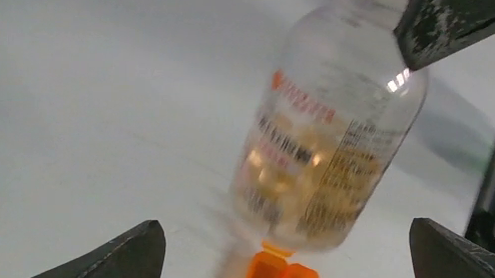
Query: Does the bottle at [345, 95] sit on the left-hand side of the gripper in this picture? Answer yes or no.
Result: No.
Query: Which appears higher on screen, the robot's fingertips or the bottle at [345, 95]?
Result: The bottle at [345, 95].
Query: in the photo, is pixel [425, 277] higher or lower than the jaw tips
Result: Lower.
